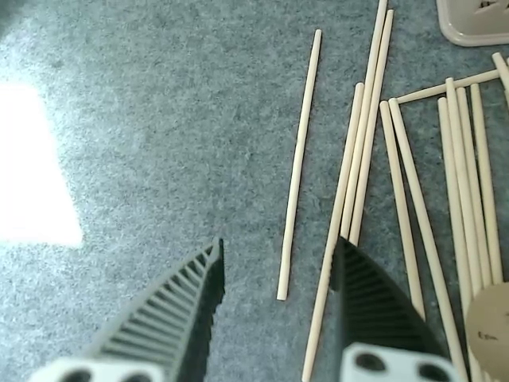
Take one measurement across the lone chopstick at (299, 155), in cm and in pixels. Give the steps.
Physical size ≈ 19.4 cm
Endpoints: (280, 300), (316, 29)
Size in the image = √((316 - 280)² + (300 - 29)²) = 273 px
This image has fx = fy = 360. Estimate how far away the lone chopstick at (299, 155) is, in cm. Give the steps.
Distance = focal length · physical size / size in the image = 360 · 19.4 / 273 = 25.6 cm
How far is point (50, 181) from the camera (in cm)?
27.2
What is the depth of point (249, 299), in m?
0.226
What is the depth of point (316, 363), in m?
0.210
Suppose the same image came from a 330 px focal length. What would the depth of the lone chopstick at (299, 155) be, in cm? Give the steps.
Distance = focal length · physical size / size in the image = 330 · 19.4 / 273 = 23.5 cm
